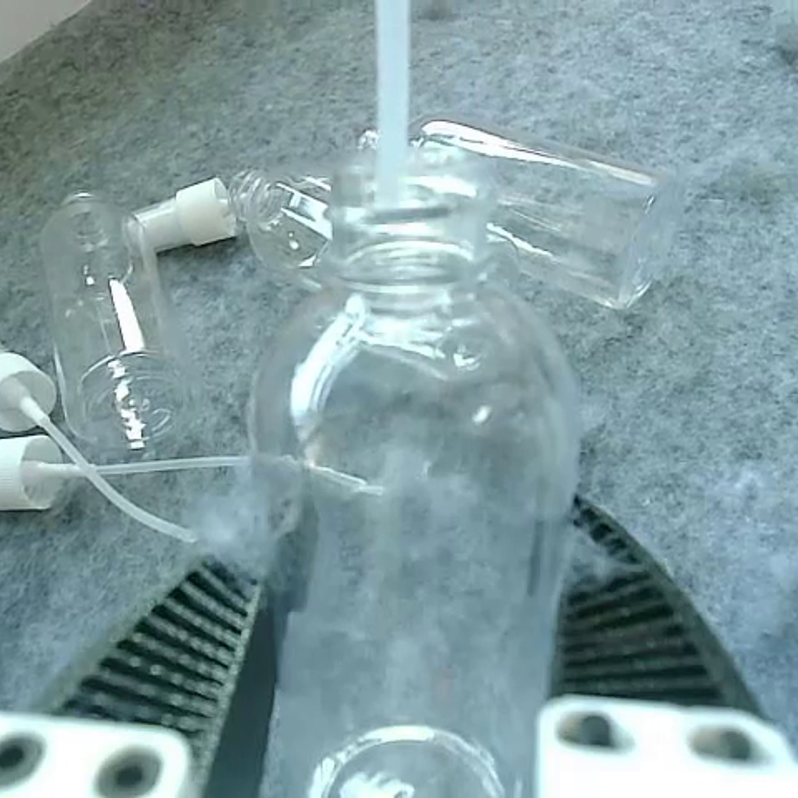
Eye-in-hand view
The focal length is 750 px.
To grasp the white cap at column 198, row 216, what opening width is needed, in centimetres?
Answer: 2.0 cm
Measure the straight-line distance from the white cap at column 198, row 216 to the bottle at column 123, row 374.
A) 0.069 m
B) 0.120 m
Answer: A)
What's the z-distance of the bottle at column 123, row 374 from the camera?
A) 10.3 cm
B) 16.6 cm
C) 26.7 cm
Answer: C)
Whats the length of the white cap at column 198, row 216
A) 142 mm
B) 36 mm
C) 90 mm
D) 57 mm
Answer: B)
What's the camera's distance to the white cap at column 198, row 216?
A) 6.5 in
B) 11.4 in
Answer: B)
